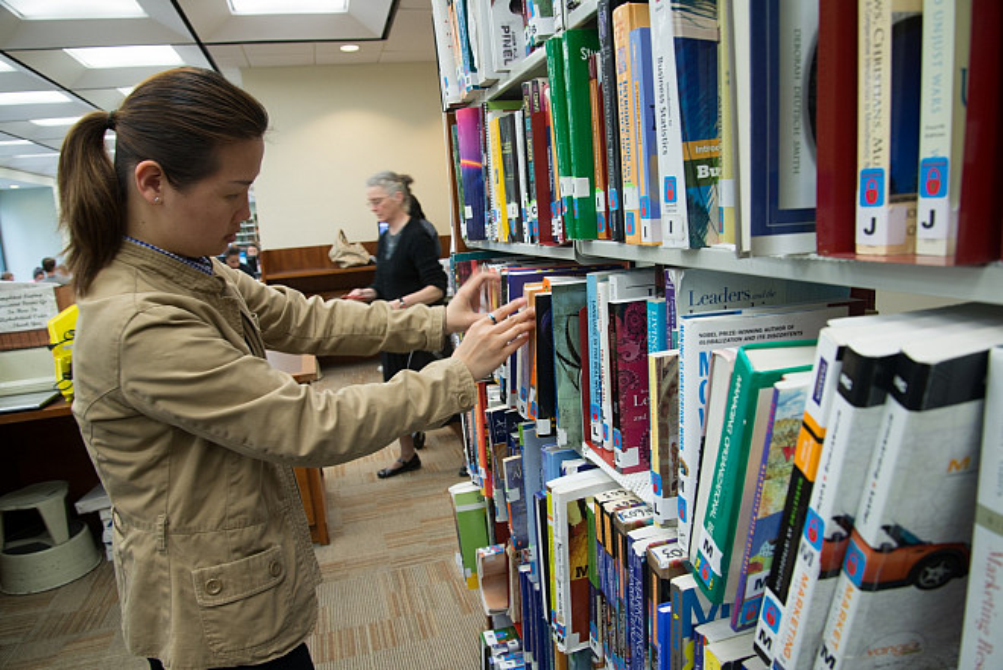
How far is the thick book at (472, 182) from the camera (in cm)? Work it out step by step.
Edges: (468, 107), (475, 240)
Physical size: about 32.7 cm
Apparent size = sqrt((475 - 468)^2 + (240 - 107)^2) = 133 px
Focal length: about 640 px
Distance = focal length * physical size / apparent size = 640 * 32.7 / 133 = 157.4 cm
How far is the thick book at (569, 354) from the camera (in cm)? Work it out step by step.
Edges: (568, 280), (568, 446)
Physical size: about 29.6 cm
Apparent size = 446 - 280 = 166 px
Distance = focal length * physical size / apparent size = 640 * 29.6 / 166 = 114.1 cm
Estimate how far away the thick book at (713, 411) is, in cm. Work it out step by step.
Edges: (842, 300), (684, 550)
Physical size: about 34.2 cm
Apparent size = sqrt((842 - 684)^2 + (550 - 300)^2) = 296 px
Distance = focal length * physical size / apparent size = 640 * 34.2 / 296 = 73.9 cm
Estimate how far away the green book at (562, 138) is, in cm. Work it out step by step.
Edges: (552, 37), (570, 240)
Physical size: about 31.8 cm
Apparent size = sqrt((570 - 552)^2 + (240 - 37)^2) = 204 px
Distance = focal length * physical size / apparent size = 640 * 31.8 / 204 = 99.8 cm
